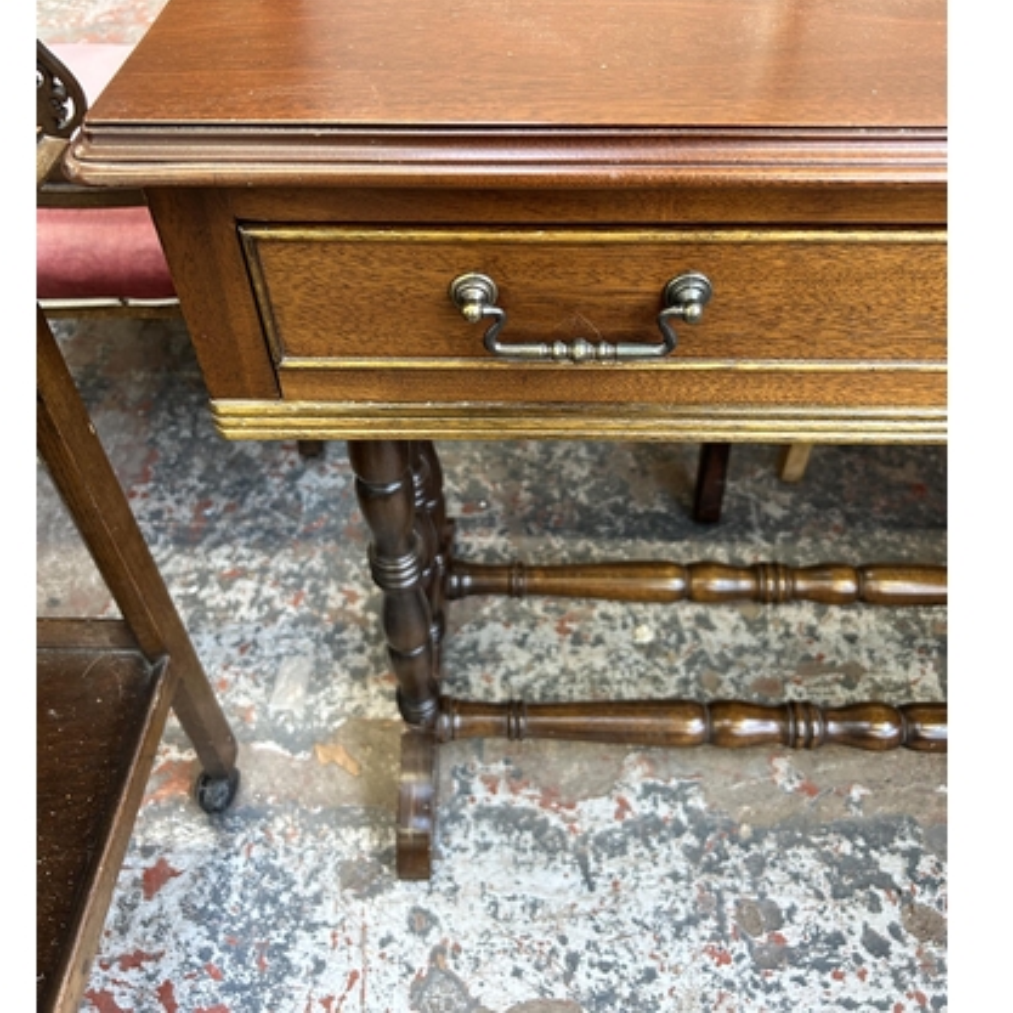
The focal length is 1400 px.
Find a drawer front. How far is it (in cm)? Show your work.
Pixel: (606, 297)
Opposite edges: (261, 307), (946, 321)
Size in the image = sqrt((946 - 261)^2 + (321 - 307)^2) = 685 px
Actual size: about 35.6 cm
Distance = focal length * actual size / size in the image = 1400 * 35.6 / 685 = 72.8 cm
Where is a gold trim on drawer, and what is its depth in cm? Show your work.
Pixel: (569, 423)
Opposite edges: (219, 423), (941, 423)
Size in the image = 941 - 219 = 722 px
Actual size: about 39.9 cm
Distance = focal length * actual size / size in the image = 1400 * 39.9 / 722 = 77.4 cm
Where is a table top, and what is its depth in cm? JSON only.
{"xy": [547, 18], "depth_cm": 73.4}
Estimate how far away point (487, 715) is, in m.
1.11
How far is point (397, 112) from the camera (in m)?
0.67
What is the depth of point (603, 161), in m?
0.65
